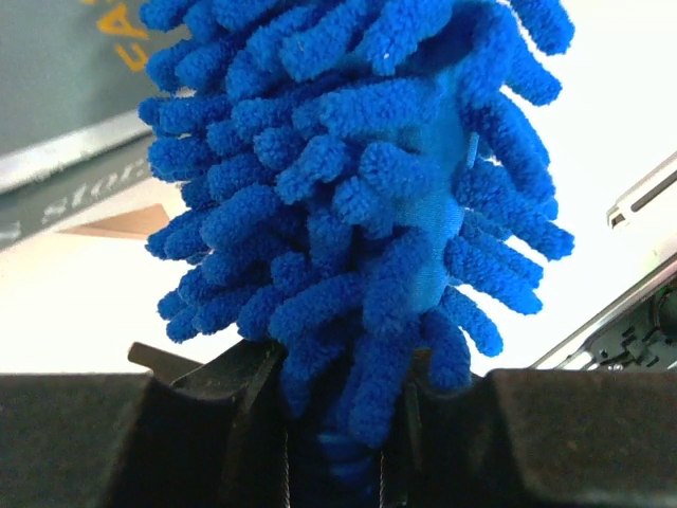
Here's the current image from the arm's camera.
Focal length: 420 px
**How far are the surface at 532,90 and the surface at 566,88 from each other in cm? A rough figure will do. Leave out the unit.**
45

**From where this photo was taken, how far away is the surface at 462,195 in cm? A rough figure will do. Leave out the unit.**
8

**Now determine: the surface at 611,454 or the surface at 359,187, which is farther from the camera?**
surface at 359,187

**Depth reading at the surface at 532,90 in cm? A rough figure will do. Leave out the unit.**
8

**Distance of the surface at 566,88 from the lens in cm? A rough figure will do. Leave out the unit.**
45

